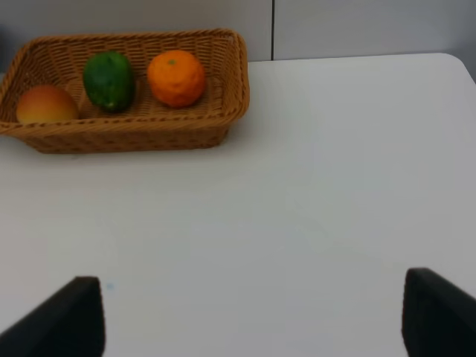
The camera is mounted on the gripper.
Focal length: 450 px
Question: Is the tan basket located at (127, 134) to the gripper's left or to its right?
Answer: Left.

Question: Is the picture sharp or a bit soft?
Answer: A bit soft

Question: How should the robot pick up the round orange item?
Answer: Gently, gripping around its sides

Question: What's the approach-axis offset to the tan basket located at (127, 134) from the fingertips?
Answer: Around 0.391 m.

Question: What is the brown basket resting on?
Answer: The brown basket is on a white tabletop.

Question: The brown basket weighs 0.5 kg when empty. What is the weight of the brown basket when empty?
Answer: 0.5 kg

